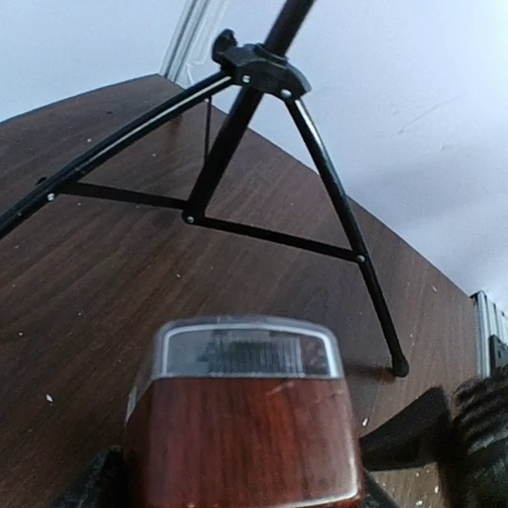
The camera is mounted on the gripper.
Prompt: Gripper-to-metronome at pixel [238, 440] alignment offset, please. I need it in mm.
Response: 2 mm to the right / 39 mm up

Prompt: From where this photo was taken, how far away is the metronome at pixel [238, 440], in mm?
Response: 57 mm

